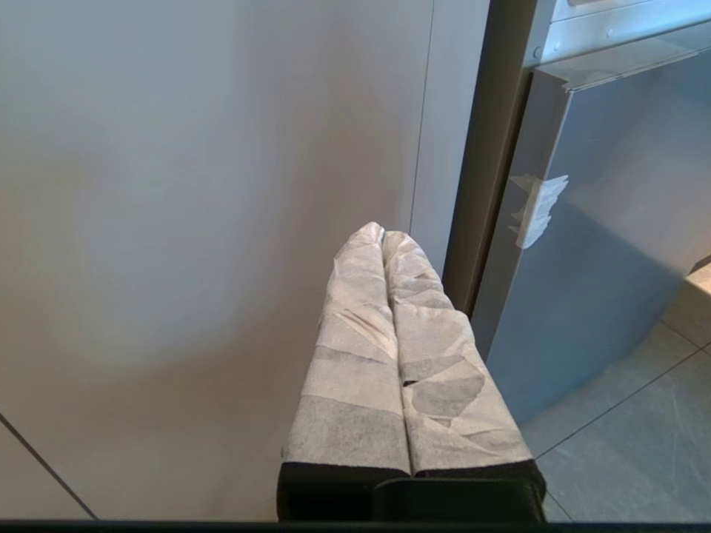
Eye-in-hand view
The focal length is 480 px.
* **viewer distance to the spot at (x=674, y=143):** 62.7 cm
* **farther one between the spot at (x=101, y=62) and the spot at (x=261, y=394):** The spot at (x=261, y=394)
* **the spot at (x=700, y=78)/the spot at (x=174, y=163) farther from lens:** The spot at (x=700, y=78)
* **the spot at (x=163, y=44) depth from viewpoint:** 30.2 cm
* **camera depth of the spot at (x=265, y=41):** 34.3 cm
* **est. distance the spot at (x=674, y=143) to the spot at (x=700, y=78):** 8.4 cm
